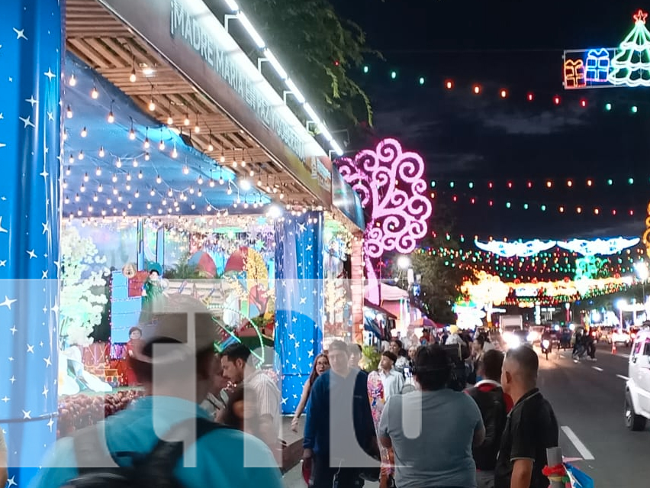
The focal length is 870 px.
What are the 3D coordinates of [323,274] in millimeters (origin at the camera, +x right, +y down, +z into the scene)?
(-11, 645, 18479)

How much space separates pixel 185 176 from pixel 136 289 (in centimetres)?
334

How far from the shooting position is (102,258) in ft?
61.2

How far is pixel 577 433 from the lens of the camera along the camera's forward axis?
49.5ft

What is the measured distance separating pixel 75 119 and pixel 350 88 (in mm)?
8025

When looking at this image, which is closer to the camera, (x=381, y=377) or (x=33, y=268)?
(x=33, y=268)

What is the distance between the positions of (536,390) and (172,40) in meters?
5.27

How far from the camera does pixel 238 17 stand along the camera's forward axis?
10.4 m

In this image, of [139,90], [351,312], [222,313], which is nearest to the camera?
[139,90]

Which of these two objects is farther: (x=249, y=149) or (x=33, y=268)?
(x=249, y=149)

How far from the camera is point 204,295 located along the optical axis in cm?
1785

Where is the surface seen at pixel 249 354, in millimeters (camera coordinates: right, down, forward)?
(-641, 948, 7578)

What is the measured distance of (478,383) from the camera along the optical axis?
6.36 metres

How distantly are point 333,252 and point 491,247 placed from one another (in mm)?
26456

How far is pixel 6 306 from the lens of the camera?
642cm

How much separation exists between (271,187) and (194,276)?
4.40m

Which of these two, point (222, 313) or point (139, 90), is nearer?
point (139, 90)

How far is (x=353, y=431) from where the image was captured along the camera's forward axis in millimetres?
7446

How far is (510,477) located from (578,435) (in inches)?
416

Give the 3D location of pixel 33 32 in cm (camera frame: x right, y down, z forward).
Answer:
(-211, -154, 663)

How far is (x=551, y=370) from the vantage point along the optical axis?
36.0 meters

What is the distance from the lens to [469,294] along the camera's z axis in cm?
7142

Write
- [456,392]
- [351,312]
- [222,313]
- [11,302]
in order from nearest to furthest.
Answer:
[456,392] → [11,302] → [222,313] → [351,312]
